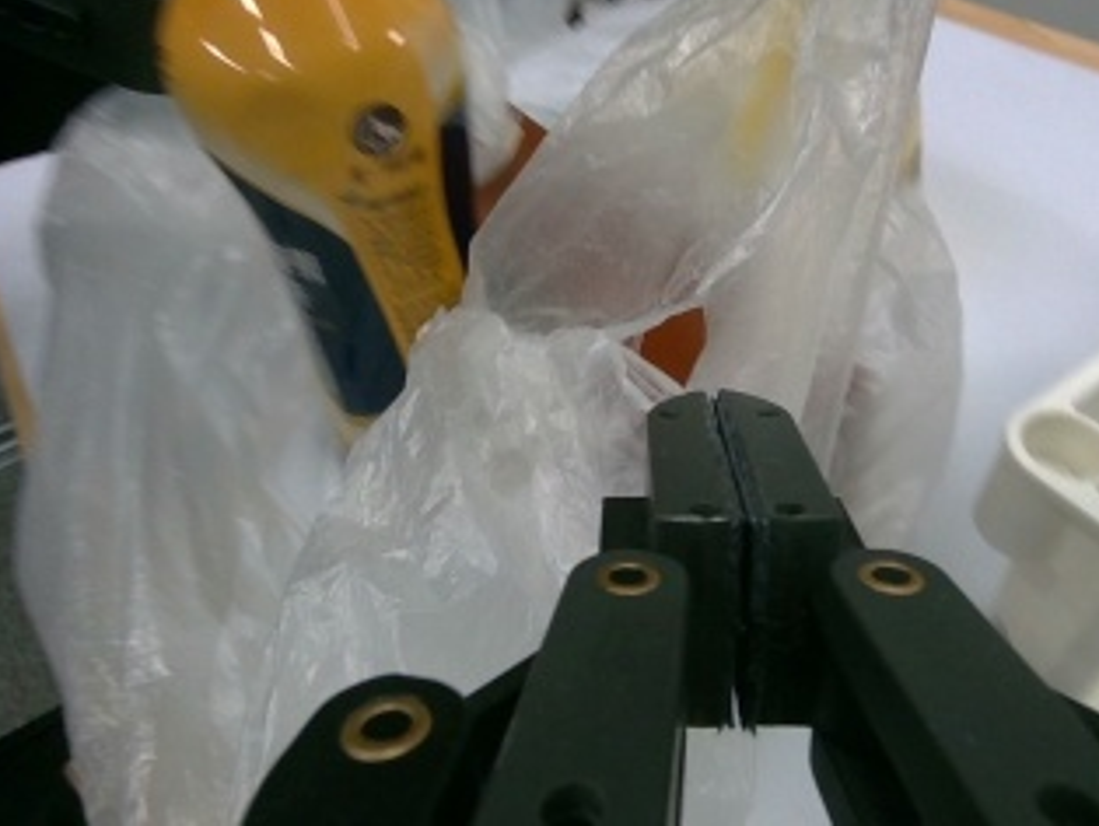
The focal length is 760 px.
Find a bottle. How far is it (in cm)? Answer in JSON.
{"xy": [316, 68], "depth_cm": 13.6}
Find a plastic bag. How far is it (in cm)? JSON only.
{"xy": [180, 467], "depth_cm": 23.0}
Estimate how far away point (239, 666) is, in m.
0.186
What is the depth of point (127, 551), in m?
0.215
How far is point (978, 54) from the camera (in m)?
0.425
